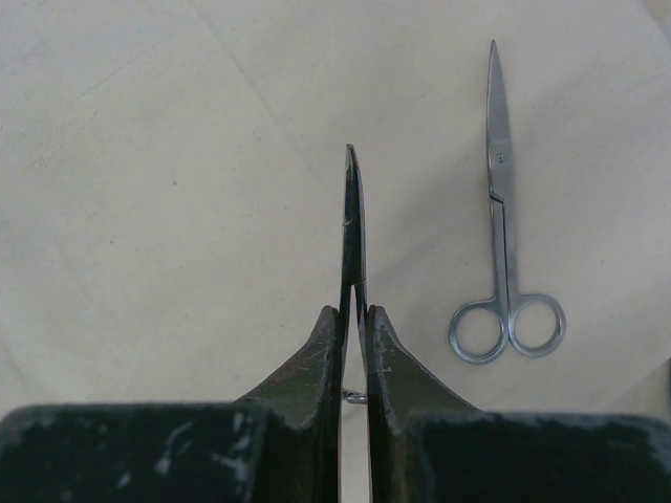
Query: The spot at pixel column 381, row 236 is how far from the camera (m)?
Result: 0.192 m
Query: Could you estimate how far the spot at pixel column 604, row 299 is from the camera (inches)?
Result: 7.7 in
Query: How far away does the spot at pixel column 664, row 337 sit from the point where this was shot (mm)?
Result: 196 mm
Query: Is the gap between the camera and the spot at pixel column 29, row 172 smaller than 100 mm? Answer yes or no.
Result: no
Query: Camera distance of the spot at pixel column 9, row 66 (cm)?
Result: 18.5 cm
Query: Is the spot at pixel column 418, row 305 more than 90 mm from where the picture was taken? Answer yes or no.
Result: yes
